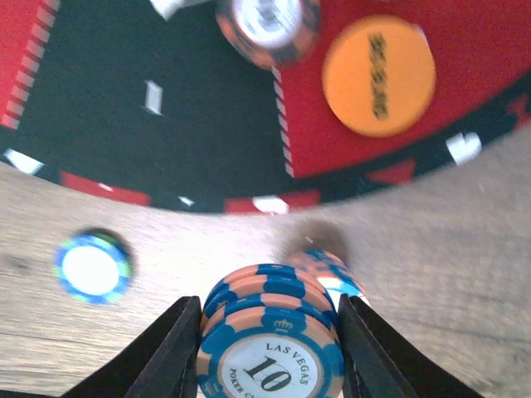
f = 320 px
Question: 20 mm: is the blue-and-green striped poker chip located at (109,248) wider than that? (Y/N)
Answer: Y

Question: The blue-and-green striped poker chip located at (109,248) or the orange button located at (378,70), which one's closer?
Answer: the orange button

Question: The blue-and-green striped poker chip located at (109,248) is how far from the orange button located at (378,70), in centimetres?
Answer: 15.8 cm

